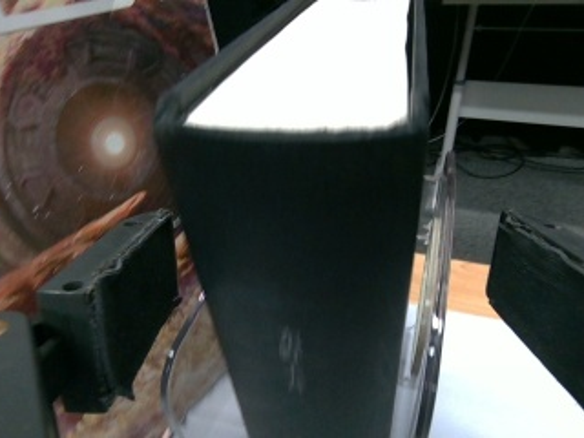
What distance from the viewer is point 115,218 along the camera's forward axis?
18.1 cm

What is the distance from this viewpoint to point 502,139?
6.334 feet

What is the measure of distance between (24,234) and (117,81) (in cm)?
7.3

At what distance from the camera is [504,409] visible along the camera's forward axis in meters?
0.228

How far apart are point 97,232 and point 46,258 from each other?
0.074 ft

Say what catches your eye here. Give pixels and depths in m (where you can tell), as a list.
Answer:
- black book (307, 247): 0.057 m
- clear stand (437, 302)

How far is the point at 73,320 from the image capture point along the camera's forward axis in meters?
0.067

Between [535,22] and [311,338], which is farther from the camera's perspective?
[535,22]

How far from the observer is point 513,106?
61.15 inches

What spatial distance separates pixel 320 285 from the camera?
6.0 centimetres

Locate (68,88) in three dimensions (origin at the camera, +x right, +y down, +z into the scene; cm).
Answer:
(-8.8, -5.1, 15.7)

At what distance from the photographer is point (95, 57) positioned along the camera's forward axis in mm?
163

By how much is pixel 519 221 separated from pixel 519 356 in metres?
0.215

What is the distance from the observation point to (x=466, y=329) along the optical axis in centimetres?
27.5

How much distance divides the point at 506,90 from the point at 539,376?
62.21 inches

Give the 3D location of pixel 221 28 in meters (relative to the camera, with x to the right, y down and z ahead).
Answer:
(-0.232, -0.632, 1.314)

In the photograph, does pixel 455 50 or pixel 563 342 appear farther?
pixel 455 50

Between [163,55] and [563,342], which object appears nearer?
[563,342]
